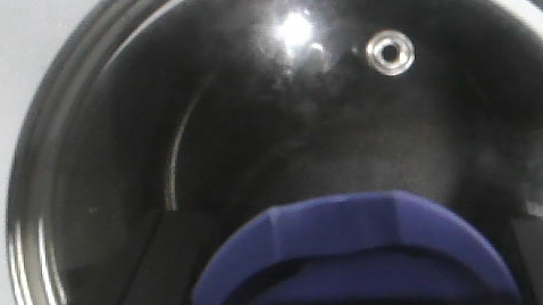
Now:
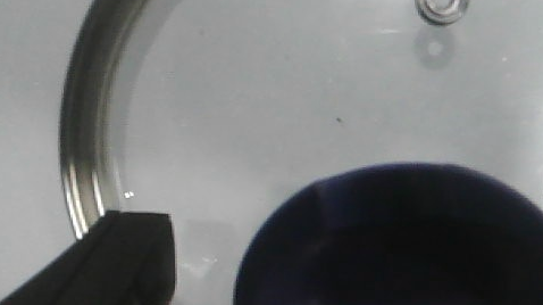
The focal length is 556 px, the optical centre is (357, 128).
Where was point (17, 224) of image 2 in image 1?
out of view
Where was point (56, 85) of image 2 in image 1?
out of view
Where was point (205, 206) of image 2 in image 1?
out of view
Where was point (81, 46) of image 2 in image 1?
out of view
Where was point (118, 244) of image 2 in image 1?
on the gripper
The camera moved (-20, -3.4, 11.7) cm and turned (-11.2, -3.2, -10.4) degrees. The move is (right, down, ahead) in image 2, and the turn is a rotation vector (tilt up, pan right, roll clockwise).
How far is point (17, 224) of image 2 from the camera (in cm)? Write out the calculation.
Same point in image 1: out of view, so can't triangulate
Depth: about 16.2 cm
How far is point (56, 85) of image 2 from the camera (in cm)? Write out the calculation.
Same point in image 1: out of view, so can't triangulate
Depth: about 14.8 cm
